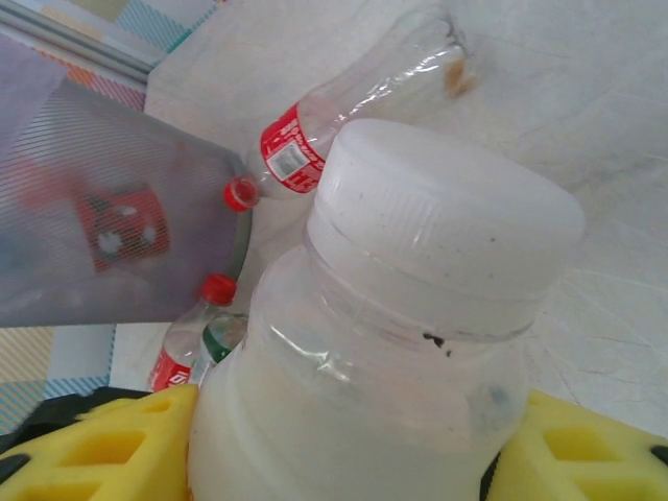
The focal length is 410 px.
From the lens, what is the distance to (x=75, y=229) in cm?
30.6

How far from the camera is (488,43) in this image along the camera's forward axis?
263 mm

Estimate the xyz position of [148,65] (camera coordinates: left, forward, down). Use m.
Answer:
(0.331, 0.746, -0.343)

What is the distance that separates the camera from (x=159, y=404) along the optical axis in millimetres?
80

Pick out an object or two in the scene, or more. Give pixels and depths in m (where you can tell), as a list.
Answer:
- white-capped bottle (365, 419): 0.057 m
- clear red-capped bottle (344, 104)

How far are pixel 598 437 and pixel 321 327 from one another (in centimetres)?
5.1

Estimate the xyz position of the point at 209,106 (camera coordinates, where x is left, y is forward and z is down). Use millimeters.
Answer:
(157, 536, -190)

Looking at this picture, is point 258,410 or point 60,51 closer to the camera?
point 258,410

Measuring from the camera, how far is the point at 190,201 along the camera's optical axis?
0.38 meters

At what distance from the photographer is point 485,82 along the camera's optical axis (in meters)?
0.26

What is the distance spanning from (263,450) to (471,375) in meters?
0.04

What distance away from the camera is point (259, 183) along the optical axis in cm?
38.9

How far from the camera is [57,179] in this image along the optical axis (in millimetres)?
293

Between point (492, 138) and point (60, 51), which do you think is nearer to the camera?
point (492, 138)

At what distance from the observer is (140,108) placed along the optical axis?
0.77m

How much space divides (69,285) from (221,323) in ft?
0.40

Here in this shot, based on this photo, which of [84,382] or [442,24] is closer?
[442,24]

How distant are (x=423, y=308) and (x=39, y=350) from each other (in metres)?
0.74
